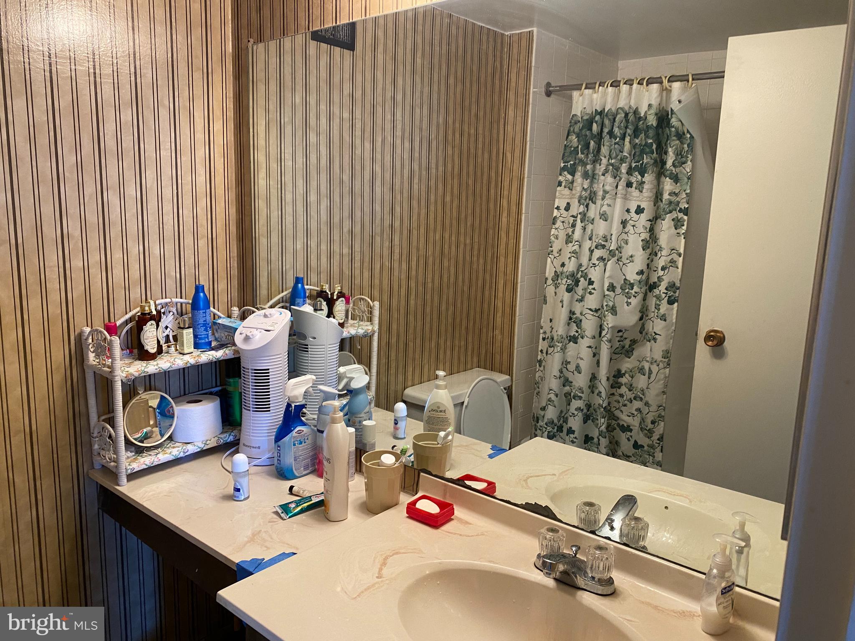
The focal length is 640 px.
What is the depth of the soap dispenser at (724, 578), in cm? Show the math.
Edges: (727, 535), (710, 635)
Physical span: about 17.4 cm
Span in the image = sqrt((727 - 710)^2 + (635 - 535)^2) = 101 px
Depth = focal length * physical span / span in the image = 640 * 17.4 / 101 = 110.3 cm
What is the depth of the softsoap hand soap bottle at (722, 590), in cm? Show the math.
Edges: (728, 535), (712, 634)
Physical span: about 17.2 cm
Span in the image = sqrt((728 - 712)^2 + (634 - 535)^2) = 100 px
Depth = focal length * physical span / span in the image = 640 * 17.2 / 100 = 110.1 cm
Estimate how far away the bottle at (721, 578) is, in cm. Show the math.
Edges: (728, 534), (711, 635)
Physical span: about 17.4 cm
Span in the image = sqrt((728 - 711)^2 + (635 - 534)^2) = 102 px
Depth = focal length * physical span / span in the image = 640 * 17.4 / 102 = 109.2 cm
